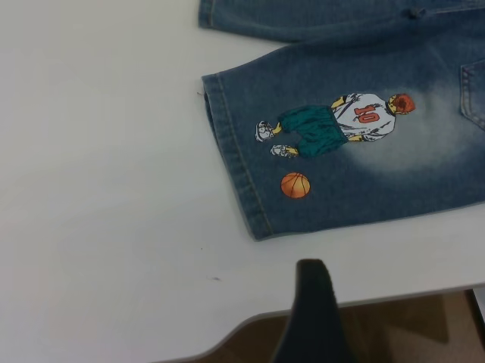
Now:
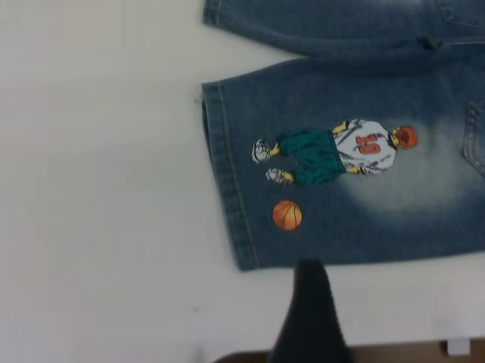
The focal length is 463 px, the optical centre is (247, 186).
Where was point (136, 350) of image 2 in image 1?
[160, 319]
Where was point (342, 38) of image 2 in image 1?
[329, 23]
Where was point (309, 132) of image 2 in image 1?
[308, 109]
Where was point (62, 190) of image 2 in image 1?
[81, 184]
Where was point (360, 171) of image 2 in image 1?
[362, 138]
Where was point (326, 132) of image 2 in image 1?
[325, 108]
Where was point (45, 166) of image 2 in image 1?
[64, 165]
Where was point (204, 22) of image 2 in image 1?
[199, 25]
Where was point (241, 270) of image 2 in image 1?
[255, 238]
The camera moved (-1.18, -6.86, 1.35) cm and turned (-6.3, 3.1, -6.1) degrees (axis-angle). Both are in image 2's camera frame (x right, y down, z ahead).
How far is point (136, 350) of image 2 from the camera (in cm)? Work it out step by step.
Same point in image 1: (160, 319)
Lens distortion: small
Corrected for the turn = (160, 319) rotated by (6.3, -3.1, 6.1) degrees = (125, 256)
Disparity in y = 256 - 350 = -94 px
Pixels from centre = 256 - 186 = 70 px
Depth = (focal length · move down - pixels from centre · move ahead) / disparity = (463 · (-6.86) - 70 · 1.35) / (-94) = (-3176.18 - 94.5) / (-94) = -3270.68 / (-94) = 34.8 cm
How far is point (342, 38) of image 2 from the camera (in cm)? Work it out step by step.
Same point in image 1: (329, 23)
Lens distortion: small
Corrected for the turn = (329, 23) rotated by (6.3, -3.1, 6.1) degrees = (327, -26)
Disparity in y = -26 - 38 = -64 px
Pixels from centre = -26 - 186 = -212 px
Depth = (focal length · move down - pixels from centre · move ahead) / disparity = (463 · (-6.86) - (-212) · 1.35) / (-64) = (-3176.18 - (-286.2)) / (-64) = -2889.98 / (-64) = 45.2 cm
